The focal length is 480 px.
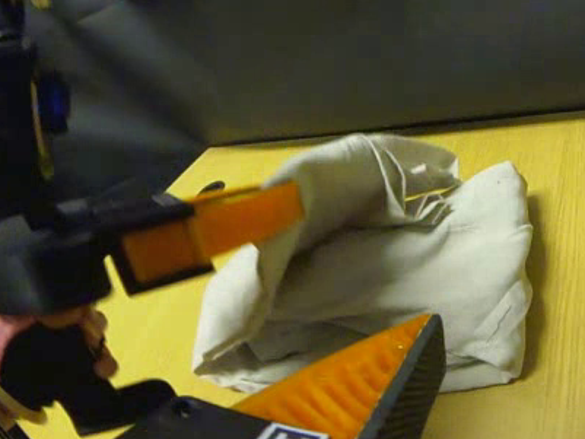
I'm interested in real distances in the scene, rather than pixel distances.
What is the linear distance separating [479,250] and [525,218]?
0.054 metres

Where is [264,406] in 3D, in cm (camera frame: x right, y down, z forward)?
(-1.4, 5.6, 12.1)

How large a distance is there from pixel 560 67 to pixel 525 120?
0.107 metres

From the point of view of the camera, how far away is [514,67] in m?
0.456

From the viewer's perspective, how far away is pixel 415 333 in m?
0.152

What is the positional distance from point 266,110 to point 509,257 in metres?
0.484

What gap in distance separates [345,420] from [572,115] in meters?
0.536

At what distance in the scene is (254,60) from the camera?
632 millimetres

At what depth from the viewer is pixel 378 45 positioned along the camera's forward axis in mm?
522

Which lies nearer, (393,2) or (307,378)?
(307,378)

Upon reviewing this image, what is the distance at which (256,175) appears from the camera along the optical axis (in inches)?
30.45

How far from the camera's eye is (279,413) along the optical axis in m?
0.116

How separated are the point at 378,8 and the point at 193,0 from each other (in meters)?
0.287

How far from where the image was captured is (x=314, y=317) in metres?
0.391

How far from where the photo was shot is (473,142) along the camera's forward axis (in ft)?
1.794

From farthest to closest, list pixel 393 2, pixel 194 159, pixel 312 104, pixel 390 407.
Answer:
pixel 194 159, pixel 312 104, pixel 393 2, pixel 390 407

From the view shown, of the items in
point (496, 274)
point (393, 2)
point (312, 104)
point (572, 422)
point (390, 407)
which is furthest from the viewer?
point (312, 104)

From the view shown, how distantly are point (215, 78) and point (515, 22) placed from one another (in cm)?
46.7

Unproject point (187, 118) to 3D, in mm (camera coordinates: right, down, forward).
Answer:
(-204, -185, 831)

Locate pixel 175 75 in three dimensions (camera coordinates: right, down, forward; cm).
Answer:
(-21.7, -24.5, 74.8)

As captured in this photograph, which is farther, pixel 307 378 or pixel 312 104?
pixel 312 104

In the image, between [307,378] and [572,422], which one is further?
[572,422]

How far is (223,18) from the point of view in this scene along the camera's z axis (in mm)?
598
